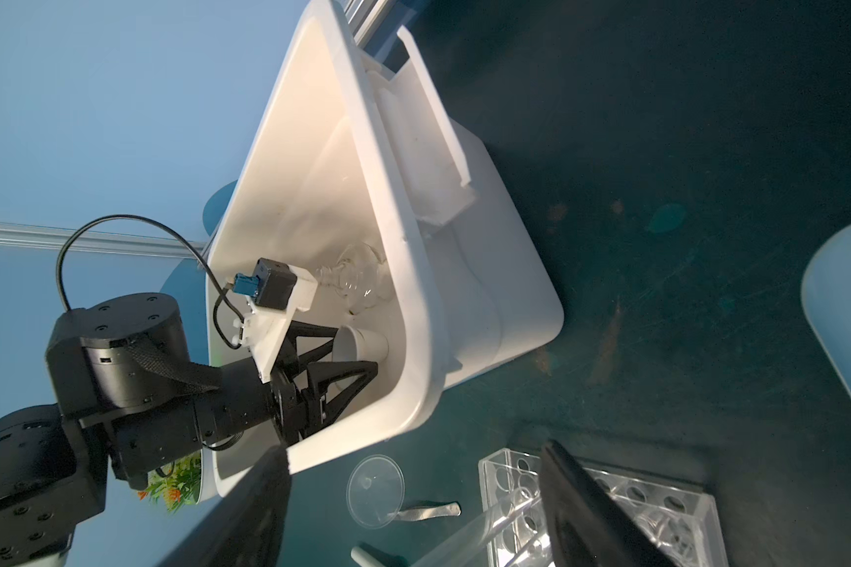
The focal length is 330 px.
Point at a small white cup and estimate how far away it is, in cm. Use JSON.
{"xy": [356, 345], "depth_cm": 33.9}
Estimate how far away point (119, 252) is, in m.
0.77
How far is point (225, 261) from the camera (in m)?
0.39
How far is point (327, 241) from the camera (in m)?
0.39
